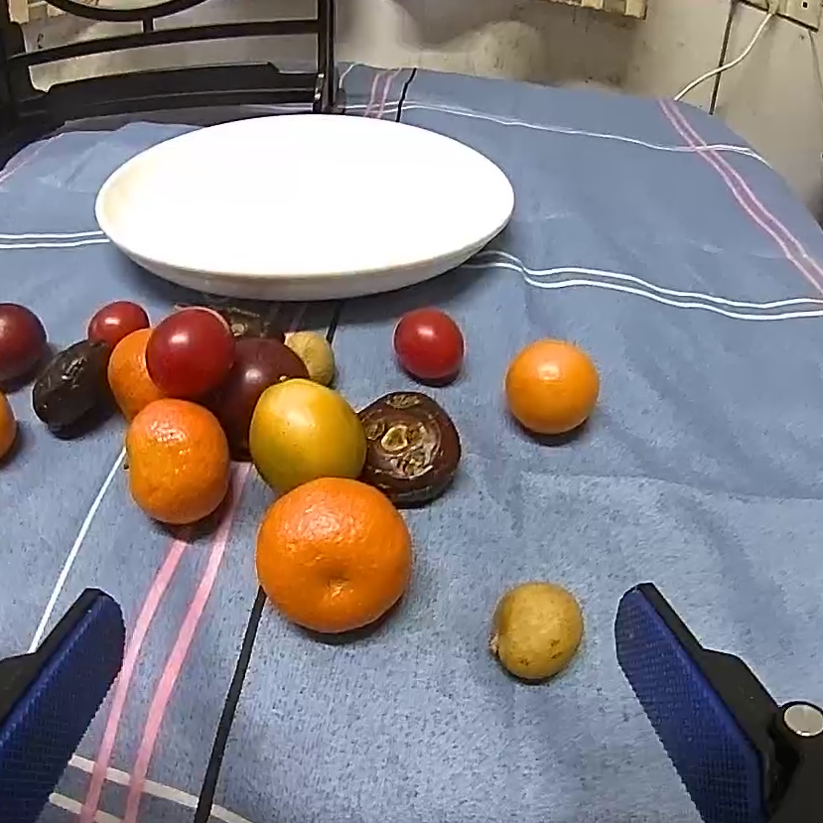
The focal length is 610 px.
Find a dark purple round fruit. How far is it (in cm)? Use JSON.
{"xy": [8, 338], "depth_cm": 24.9}
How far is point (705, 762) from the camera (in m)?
0.070
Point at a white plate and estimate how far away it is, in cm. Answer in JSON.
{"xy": [267, 207], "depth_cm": 38.2}
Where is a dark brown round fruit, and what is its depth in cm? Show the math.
Pixel: (416, 449)
Endpoints: (408, 391), (411, 504)
Span in pixels = √((411 − 408)² + (504 − 391)²) = 113 px
Real span ≈ 4.2 cm
Depth = focal length × real span / span in pixels = 610 × 4.2 / 113 = 22.7 cm
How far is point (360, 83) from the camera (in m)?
0.619
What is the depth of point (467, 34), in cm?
101.7
